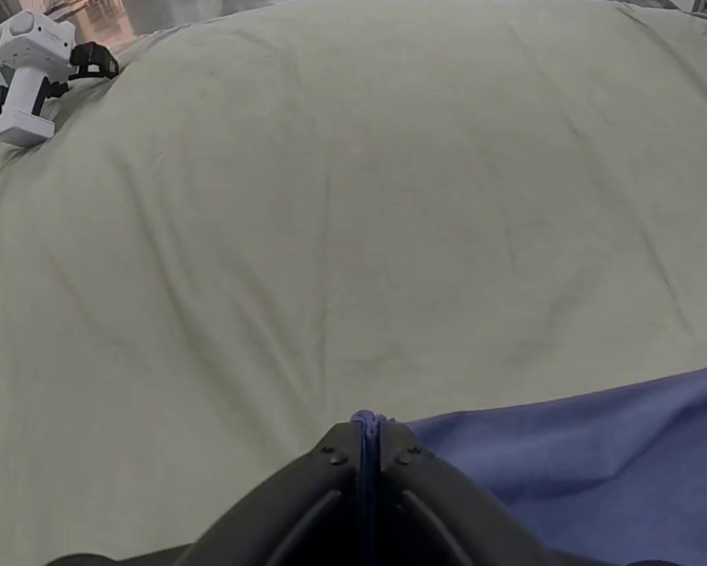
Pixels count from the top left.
- point column 686, row 153 camera distance: 27 cm.
- point column 686, row 153 → point column 327, row 417 length: 36 cm.
- point column 35, row 76 depth estimate: 41 cm.
- 3D dist point column 35, row 76 to point column 268, row 163: 45 cm.
- point column 327, row 417 observed depth: 19 cm.
